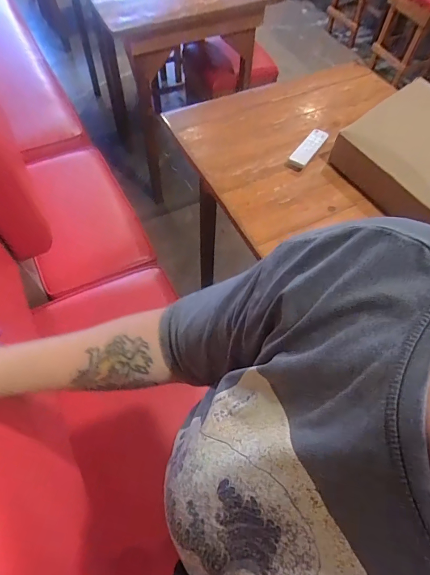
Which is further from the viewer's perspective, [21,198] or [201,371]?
[21,198]

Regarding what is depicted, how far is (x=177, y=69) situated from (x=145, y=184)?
0.905m

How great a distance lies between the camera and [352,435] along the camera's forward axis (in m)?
0.185

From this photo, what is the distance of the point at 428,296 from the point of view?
19.3 centimetres

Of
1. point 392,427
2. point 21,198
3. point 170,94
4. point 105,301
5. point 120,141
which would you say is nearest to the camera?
point 392,427

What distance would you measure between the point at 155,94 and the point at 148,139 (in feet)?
2.568

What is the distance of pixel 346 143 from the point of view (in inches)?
28.29

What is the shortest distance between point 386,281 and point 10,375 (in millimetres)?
322

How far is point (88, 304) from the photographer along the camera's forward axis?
872mm

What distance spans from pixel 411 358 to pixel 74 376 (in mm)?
291

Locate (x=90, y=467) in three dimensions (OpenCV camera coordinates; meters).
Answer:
(-0.222, 0.320, 0.623)

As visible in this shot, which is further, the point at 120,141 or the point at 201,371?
the point at 120,141

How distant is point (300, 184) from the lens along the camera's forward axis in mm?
754

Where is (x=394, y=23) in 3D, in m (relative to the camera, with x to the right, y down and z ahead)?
(1.099, -1.619, 2.171)

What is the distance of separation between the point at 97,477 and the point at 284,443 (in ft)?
1.787

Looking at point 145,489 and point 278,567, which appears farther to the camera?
point 145,489

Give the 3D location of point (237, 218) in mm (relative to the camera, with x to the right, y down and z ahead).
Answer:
(44, -135, 691)

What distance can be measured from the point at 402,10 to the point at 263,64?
1.224 metres

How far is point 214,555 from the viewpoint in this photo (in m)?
0.232

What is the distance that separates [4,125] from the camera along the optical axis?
96.0 centimetres

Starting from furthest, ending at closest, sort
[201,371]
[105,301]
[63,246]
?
[63,246], [105,301], [201,371]

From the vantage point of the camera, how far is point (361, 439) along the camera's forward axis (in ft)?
0.594

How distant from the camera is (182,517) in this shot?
9.69 inches
